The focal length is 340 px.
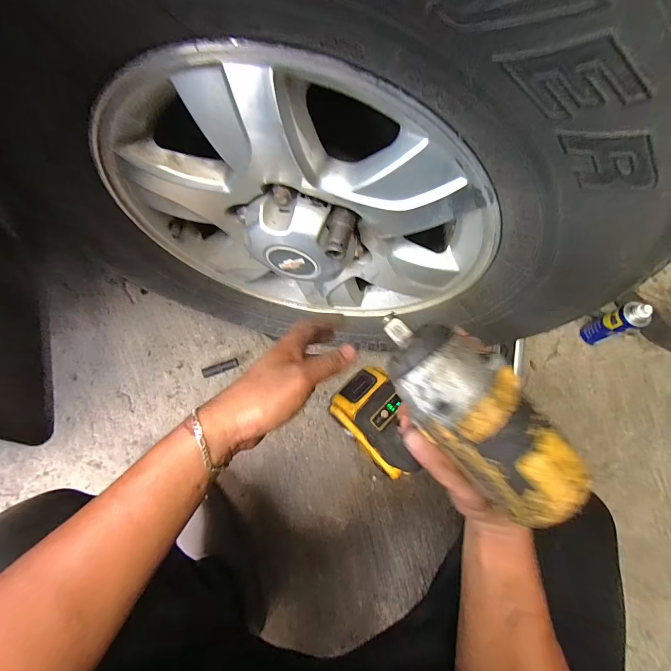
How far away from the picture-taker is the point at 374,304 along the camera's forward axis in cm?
56.2

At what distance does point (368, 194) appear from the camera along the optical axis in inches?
12.32

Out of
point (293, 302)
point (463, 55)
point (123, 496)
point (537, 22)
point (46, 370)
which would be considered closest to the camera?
point (537, 22)

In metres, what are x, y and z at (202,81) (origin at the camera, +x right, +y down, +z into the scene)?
(-0.096, -0.185, 0.242)

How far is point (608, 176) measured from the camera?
0.203 m

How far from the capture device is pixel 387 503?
701 millimetres

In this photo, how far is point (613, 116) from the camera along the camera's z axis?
16.9cm

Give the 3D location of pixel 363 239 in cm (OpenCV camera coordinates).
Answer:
(3.4, -11.5, 40.3)

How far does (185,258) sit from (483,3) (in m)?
0.466

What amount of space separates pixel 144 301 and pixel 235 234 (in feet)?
1.785

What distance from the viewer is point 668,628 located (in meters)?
0.626

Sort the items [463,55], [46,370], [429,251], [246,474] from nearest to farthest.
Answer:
[463,55], [429,251], [46,370], [246,474]

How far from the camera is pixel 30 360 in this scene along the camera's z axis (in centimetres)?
43.3

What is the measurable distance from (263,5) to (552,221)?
23.8cm

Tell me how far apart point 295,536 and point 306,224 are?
608 mm

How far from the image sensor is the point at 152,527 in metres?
0.242

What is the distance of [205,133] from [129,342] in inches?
26.75

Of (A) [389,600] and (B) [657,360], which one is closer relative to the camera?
(A) [389,600]

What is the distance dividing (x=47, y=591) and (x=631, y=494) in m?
0.899

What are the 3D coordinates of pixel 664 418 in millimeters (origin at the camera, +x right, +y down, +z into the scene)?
(699, 175, 726)

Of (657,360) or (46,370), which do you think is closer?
(46,370)

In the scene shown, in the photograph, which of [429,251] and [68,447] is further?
[68,447]

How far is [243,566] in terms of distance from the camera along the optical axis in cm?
67.1
